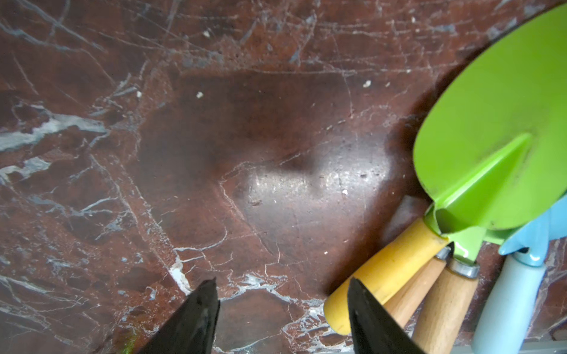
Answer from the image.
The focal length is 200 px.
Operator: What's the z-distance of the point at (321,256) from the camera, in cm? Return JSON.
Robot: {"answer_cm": 15.1}
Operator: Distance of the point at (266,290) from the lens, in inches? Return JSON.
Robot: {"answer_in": 6.6}
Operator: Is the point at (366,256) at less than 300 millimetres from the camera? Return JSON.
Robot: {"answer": true}
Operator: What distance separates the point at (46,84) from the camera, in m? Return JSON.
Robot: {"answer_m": 0.099}
